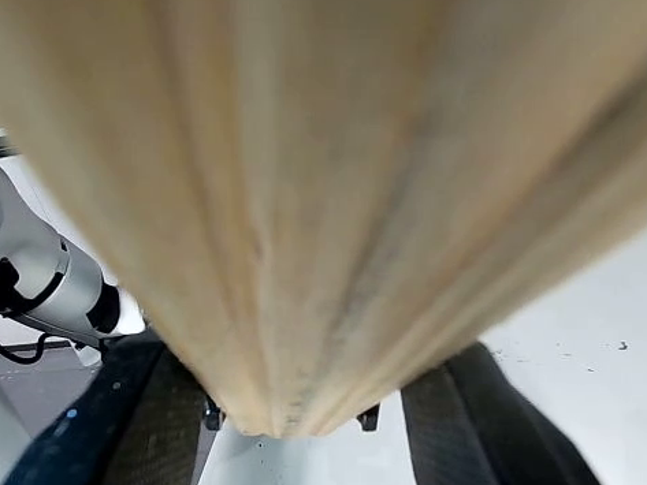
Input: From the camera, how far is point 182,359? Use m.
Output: Approx. 0.068 m.
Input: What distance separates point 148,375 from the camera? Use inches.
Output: Approx. 2.5 in.
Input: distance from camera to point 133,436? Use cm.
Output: Approx. 5.8 cm.
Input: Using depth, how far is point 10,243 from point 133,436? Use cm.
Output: Approx. 29.1 cm.
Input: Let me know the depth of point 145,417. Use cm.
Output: Approx. 6.2 cm.
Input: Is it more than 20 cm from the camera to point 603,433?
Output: Yes.
